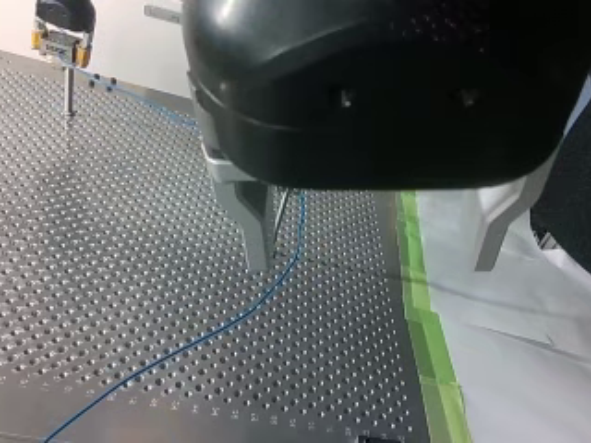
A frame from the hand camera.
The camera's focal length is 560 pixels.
- depth at point (239, 242) (inches): 30.6
- depth at the white sheet at (540, 333) (inches): 31.6
- depth at point (39, 128) (inches): 34.3
- depth at point (39, 187) (inches): 30.1
- depth at point (296, 211) (inches): 34.5
- depth at point (580, 233) (inches): 39.1
